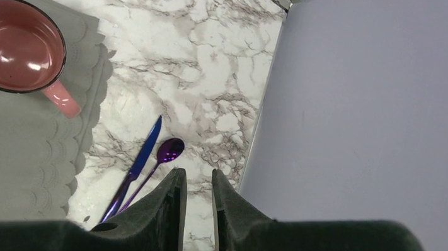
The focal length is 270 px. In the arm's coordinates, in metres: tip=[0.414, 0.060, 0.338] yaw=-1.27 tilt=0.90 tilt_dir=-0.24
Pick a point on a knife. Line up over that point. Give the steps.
Knife: pixel (144, 153)
Spot straight below the gripper: (91, 128)
Error right in the picture ≈ 0.081 m
Error up in the picture ≈ -0.047 m
Picture right, in the arm's axes = (cos(yaw), sin(yaw)) = (cos(-1.27), sin(-1.27)) = (0.296, -0.955)
Picture up, in the arm's axes = (-sin(yaw), cos(yaw)) = (0.955, 0.296)
Move = error right * picture right + error up * picture up = 0.081 * (0.296, -0.955) + (-0.047) * (0.955, 0.296) = (-0.021, -0.091) m
Goal = tip + move = (0.414, 0.060) + (-0.021, -0.091) = (0.393, -0.031) m
Length of the move = sqrt((-0.021)^2 + (-0.091)^2) = 0.093 m
Lined up before the move (within 0.02 m)? 0.093 >= 0.02, so no
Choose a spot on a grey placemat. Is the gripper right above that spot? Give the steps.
Grey placemat: pixel (9, 172)
Spot straight below the gripper: (91, 128)
Error right in the picture ≈ -0.109 m
Error up in the picture ≈ -0.050 m
Picture right, in the arm's axes = (cos(yaw), sin(yaw)) = (cos(-1.27), sin(-1.27)) = (0.296, -0.955)
Picture up, in the arm's axes = (-sin(yaw), cos(yaw)) = (0.955, 0.296)
Move = error right * picture right + error up * picture up = -0.109 * (0.296, -0.955) + (-0.050) * (0.955, 0.296) = (-0.080, 0.089) m
Goal = tip + move = (0.414, 0.060) + (-0.080, 0.089) = (0.334, 0.149) m
Length of the move = sqrt((-0.080)^2 + 0.089^2) = 0.120 m
Lined up (within 0.02 m)? 0.120 >= 0.02, so no
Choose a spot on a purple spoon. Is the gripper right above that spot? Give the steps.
Purple spoon: pixel (170, 150)
Spot straight below the gripper: (91, 128)
Error right in the picture ≈ 0.120 m
Error up in the picture ≈ -0.044 m
Picture right, in the arm's axes = (cos(yaw), sin(yaw)) = (cos(-1.27), sin(-1.27)) = (0.296, -0.955)
Picture up, in the arm's axes = (-sin(yaw), cos(yaw)) = (0.955, 0.296)
Move = error right * picture right + error up * picture up = 0.120 * (0.296, -0.955) + (-0.044) * (0.955, 0.296) = (-0.006, -0.128) m
Goal = tip + move = (0.414, 0.060) + (-0.006, -0.128) = (0.408, -0.068) m
Length of the move = sqrt((-0.006)^2 + (-0.128)^2) = 0.128 m
Lined up (within 0.02 m)? 0.128 >= 0.02, so no
